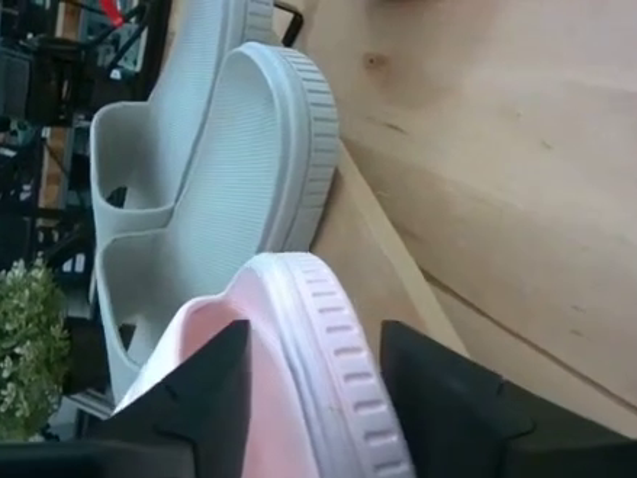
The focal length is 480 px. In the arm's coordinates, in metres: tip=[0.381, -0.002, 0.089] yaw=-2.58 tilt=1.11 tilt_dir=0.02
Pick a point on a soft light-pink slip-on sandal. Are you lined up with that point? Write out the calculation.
Soft light-pink slip-on sandal: at (328, 471)
Where the gripper would land, going straight down: (562, 332)
Error right in the image: about 0.022 m (measured parallel to the ground, though from here the point appears left of the landing spot)
Error up in the image: about -0.021 m
Image right, in the arm's axes = (cos(yaw), sin(yaw)) = (cos(-2.58), sin(-2.58)) = (-0.846, -0.533)
Image up, in the arm's axes = (-sin(yaw), cos(yaw)) = (0.533, -0.846)
Move = error right * image right + error up * image up = 0.022 * (-0.846, -0.533) + (-0.021) * (0.533, -0.846) = (-0.030, 0.006) m
New position = tip + move = (0.381, -0.002) + (-0.030, 0.006) = (0.351, 0.004) m
Distance to move = sqrt((-0.030)^2 + 0.006^2) = 0.031 m
Lined up (within 0.02 m)? 0.031 >= 0.02, so no
